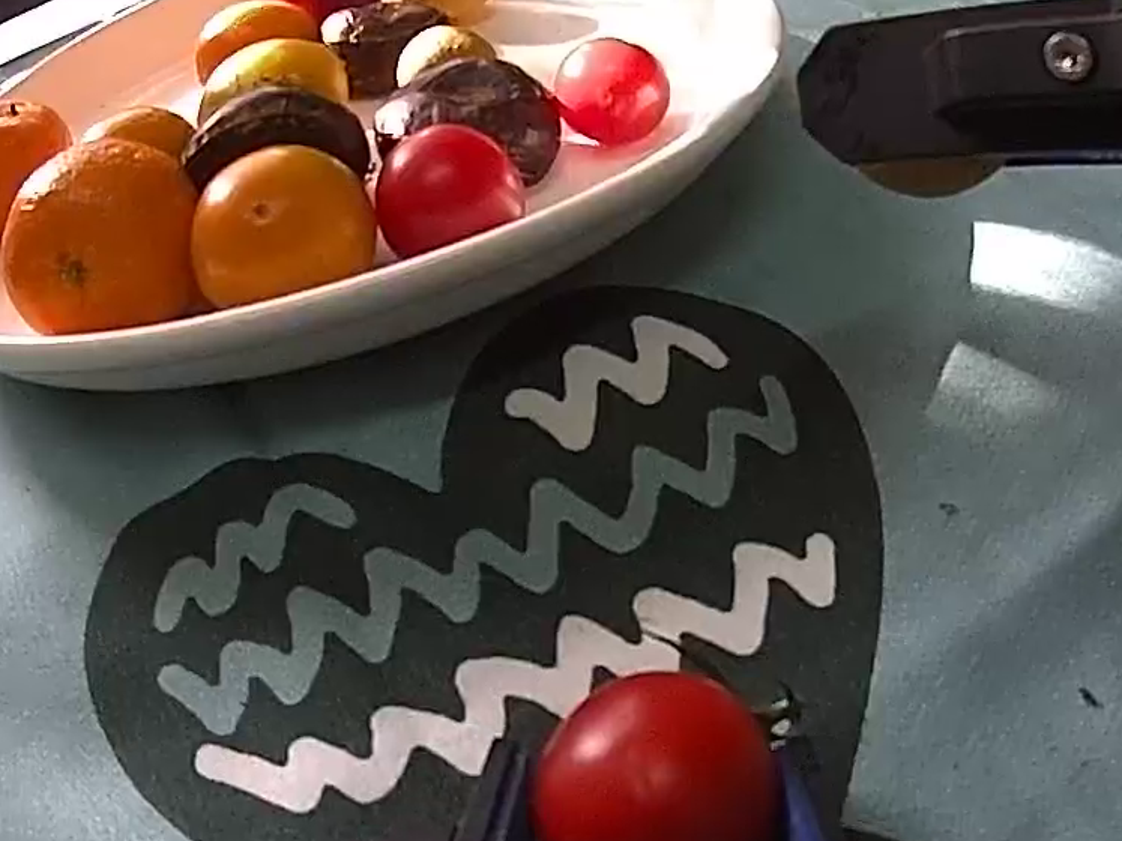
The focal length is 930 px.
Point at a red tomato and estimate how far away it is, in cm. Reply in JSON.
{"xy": [658, 784], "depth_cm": 10.3}
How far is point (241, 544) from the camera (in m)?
0.155
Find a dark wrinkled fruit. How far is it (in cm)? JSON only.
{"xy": [482, 93], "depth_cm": 19.6}
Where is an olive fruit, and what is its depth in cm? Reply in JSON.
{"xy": [365, 32], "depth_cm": 23.2}
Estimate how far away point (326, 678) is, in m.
0.141
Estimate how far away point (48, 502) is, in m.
0.161
